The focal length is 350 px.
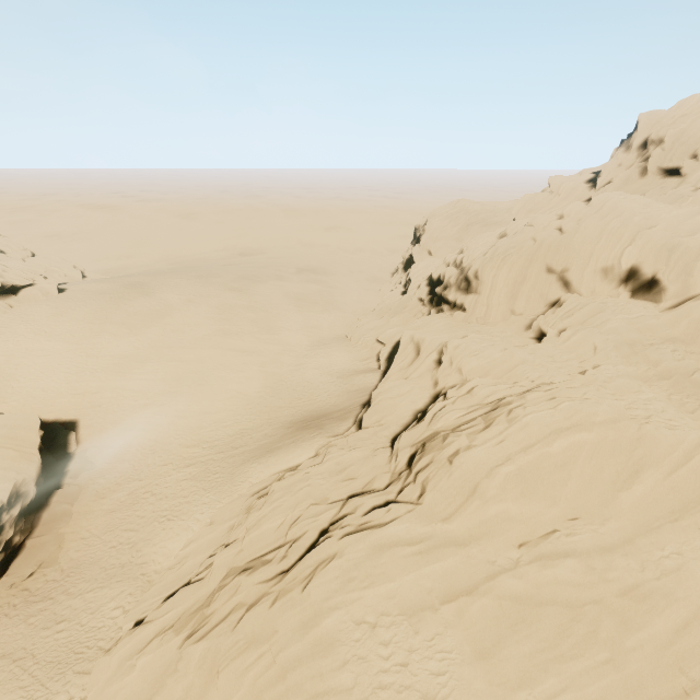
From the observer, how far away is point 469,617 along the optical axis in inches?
451

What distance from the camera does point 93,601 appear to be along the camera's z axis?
1919cm

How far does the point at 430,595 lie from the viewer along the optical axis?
1155 cm

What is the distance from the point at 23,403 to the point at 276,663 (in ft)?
100.0

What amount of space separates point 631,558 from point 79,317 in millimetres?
47533

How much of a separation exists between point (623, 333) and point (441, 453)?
15492 mm

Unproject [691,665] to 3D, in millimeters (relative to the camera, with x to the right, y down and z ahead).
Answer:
(10857, 10023, 11117)

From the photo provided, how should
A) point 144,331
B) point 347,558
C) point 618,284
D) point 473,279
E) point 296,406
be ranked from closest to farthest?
point 347,558 → point 618,284 → point 473,279 → point 296,406 → point 144,331

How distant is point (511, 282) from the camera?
94.2ft

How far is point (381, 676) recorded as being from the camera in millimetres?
10109

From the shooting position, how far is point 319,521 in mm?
15695

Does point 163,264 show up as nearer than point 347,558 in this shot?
No

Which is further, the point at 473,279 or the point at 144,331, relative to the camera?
the point at 144,331

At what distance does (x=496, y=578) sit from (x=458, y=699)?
3.45 metres

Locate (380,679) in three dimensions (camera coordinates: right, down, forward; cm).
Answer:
(86, 947, 1005)

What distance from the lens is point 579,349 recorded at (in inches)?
834

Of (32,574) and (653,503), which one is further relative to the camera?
(32,574)

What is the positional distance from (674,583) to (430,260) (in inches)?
1657

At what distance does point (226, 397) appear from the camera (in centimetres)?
3331

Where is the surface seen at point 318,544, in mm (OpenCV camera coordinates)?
(-1216, 7575, 13656)

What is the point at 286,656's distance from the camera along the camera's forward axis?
10.9 metres

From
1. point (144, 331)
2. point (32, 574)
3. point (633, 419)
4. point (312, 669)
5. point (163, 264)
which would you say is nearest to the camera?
point (312, 669)

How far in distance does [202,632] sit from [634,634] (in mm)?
14980
